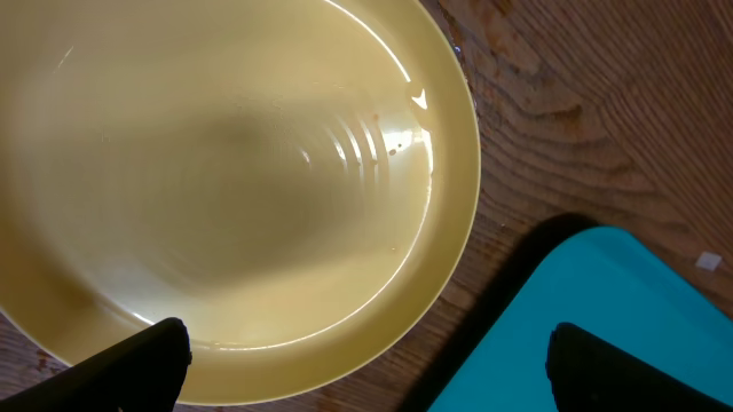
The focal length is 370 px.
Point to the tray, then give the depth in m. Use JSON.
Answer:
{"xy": [607, 298], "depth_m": 0.264}

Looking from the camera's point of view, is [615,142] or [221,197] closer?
[221,197]

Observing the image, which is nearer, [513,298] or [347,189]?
[347,189]

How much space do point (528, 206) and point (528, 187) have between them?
0.48 inches

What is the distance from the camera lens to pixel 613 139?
0.731ft

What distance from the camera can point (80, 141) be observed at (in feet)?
0.467

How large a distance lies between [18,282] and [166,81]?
0.303 feet

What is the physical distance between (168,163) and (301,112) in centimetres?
5.9

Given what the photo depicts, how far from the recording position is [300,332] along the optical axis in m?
0.188

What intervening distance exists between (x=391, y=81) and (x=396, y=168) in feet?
0.134

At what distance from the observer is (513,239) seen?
223 millimetres

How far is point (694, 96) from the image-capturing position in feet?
0.762

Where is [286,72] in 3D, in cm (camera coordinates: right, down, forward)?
(-3.4, -5.7, 15.7)

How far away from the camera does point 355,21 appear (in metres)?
0.159

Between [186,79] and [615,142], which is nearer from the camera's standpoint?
[186,79]

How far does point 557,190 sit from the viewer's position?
8.73 inches

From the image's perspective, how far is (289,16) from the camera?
0.151m

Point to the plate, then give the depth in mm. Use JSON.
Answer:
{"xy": [228, 172], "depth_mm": 162}

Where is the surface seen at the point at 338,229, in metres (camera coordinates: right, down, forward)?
(-0.015, 0.011, 0.183)
